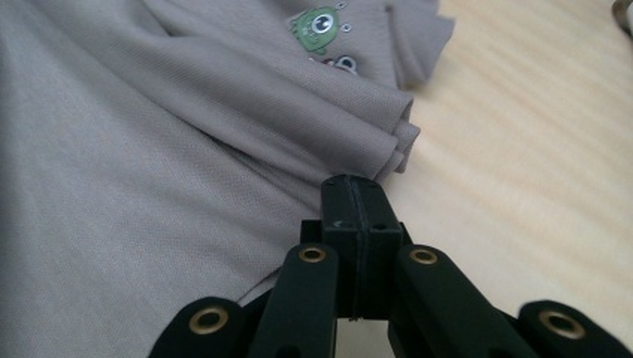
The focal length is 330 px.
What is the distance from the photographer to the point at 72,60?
0.114 meters

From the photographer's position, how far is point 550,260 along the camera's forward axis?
0.119 metres

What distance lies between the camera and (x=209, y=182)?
0.095 m

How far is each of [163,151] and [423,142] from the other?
0.098 metres

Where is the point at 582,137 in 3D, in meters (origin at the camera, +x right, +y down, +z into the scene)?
(0.121, -0.019, 0.146)

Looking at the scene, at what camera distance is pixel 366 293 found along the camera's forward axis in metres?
0.077

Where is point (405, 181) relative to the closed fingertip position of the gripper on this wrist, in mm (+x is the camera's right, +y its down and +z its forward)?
(26, -6, 13)

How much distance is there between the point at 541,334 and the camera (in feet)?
0.169

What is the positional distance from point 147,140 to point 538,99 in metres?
0.168

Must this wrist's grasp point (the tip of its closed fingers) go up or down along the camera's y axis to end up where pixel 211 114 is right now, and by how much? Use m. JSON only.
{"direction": "up", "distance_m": 0.027}

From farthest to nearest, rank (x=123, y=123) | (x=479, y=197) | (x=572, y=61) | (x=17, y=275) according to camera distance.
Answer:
(x=572, y=61) → (x=479, y=197) → (x=123, y=123) → (x=17, y=275)

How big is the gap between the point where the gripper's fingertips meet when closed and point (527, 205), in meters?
0.077

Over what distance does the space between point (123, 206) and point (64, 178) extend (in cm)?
2.0

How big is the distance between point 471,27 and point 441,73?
0.041 meters

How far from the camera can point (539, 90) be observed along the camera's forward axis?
0.510 ft

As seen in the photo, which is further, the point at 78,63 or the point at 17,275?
the point at 78,63

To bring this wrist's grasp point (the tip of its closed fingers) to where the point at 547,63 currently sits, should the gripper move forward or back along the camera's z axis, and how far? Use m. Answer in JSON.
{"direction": "forward", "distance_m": 0.052}

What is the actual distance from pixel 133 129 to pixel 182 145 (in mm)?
18

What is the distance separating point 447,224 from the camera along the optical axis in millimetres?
120

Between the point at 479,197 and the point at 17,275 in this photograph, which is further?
the point at 479,197

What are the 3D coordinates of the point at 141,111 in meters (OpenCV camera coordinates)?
(-0.057, -0.022, 0.105)

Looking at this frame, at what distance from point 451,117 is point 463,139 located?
0.038ft

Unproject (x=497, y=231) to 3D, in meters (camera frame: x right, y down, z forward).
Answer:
(0.068, 0.020, 0.122)

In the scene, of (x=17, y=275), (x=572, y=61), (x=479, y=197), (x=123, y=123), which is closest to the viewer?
(x=17, y=275)

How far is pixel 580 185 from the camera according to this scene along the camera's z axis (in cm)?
13.5

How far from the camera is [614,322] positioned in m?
0.113

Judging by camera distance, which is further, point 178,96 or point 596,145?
point 596,145
